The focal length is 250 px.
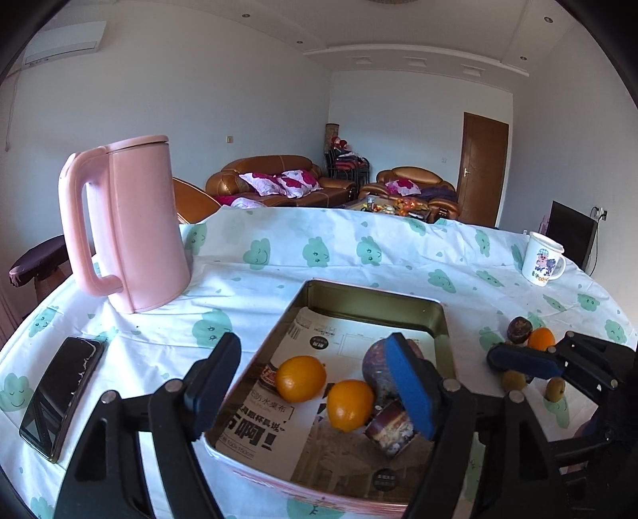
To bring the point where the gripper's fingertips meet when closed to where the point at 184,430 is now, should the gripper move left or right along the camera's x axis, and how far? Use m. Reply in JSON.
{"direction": "left", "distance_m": 0.038}

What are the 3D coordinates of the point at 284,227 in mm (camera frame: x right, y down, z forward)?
(-47, -79, 414)

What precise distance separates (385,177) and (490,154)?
2.06 m

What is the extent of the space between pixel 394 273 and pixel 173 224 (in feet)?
1.10

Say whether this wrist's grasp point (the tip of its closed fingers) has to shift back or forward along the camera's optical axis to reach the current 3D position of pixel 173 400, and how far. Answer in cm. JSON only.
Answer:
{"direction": "back", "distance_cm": 6.8}

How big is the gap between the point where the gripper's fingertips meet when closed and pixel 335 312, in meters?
0.15

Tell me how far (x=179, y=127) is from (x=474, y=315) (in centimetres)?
270.4

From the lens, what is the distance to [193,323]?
24.4 centimetres

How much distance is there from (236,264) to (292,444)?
0.28 metres

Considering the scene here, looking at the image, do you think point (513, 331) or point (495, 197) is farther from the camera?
point (495, 197)

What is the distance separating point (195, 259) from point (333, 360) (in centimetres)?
27.7

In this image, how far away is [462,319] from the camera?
272 mm

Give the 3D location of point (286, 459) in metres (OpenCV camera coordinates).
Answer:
(-0.017, 0.126, 0.130)

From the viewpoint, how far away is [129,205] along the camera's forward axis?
8.33 inches

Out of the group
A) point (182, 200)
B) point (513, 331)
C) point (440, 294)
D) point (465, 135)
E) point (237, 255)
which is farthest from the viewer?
point (465, 135)

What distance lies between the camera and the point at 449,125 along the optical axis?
3.19m

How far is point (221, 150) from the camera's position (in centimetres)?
245.2

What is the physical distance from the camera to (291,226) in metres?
0.42

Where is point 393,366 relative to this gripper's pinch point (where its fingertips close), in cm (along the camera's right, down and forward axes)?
(3.7, 0.7, -3.0)

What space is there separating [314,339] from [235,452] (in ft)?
0.46

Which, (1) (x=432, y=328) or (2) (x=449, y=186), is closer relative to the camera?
(1) (x=432, y=328)

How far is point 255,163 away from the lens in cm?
267.8

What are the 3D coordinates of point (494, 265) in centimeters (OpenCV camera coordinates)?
(39.9, -1.6, 42.6)

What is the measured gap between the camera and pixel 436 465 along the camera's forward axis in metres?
0.04

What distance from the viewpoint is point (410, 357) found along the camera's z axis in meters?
0.09

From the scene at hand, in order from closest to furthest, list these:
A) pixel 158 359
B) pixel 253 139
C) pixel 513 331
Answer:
pixel 158 359 → pixel 513 331 → pixel 253 139

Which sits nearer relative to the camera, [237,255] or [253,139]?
[237,255]
